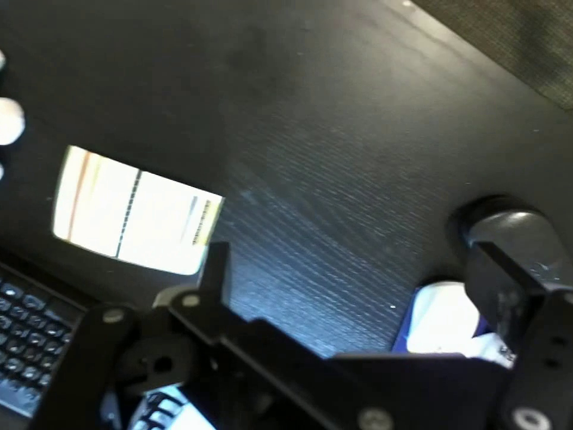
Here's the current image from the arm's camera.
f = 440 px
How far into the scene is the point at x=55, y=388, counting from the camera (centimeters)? 8.3 centimeters
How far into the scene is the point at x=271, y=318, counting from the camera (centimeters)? 49.1 centimeters
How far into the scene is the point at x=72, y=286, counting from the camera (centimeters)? 46.1 centimeters
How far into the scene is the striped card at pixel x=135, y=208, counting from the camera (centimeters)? 42.3 centimeters
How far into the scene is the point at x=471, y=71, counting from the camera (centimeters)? 39.5 centimeters
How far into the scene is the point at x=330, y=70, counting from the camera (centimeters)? 38.8 centimeters
